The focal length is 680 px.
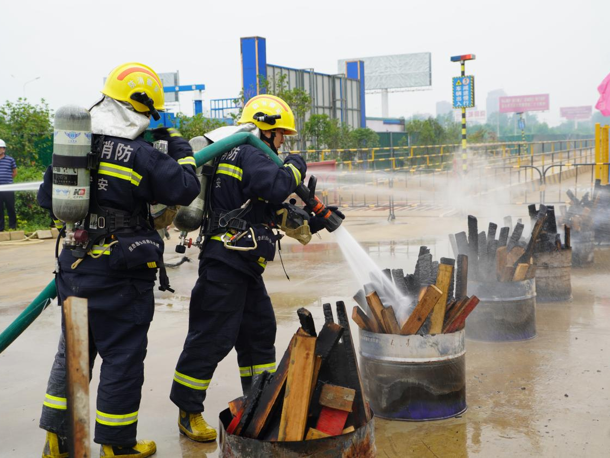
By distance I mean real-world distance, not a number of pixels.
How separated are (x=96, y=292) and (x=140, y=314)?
0.76 ft

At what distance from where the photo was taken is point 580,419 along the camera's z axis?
374 centimetres

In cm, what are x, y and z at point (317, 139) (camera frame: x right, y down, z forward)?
(47, -342, 2605)

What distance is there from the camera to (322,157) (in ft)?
85.8

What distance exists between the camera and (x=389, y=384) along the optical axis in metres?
3.76

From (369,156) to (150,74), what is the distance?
2690cm

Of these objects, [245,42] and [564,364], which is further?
[245,42]

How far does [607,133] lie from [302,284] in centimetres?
905

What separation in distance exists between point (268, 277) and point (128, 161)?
533 centimetres

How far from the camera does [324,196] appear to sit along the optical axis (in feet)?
59.6

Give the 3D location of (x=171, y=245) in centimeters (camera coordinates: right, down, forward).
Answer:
(-219, 27, 1116)

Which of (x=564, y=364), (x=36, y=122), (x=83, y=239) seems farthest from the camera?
(x=36, y=122)

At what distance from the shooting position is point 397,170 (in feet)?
92.6

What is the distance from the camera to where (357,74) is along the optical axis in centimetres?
3786

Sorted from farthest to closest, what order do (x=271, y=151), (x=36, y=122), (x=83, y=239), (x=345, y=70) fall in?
(x=345, y=70) → (x=36, y=122) → (x=271, y=151) → (x=83, y=239)

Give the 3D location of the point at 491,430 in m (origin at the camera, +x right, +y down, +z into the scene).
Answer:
(1.00, 1.08, 3.64)

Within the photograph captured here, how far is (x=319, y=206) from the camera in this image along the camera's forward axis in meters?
4.06

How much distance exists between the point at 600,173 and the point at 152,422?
41.0 ft

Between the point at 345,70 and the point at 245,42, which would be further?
the point at 345,70

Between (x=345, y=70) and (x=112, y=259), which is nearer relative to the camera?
(x=112, y=259)

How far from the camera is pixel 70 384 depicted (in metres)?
2.07

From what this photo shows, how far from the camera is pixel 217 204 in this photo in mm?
3772

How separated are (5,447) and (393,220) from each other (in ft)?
36.0
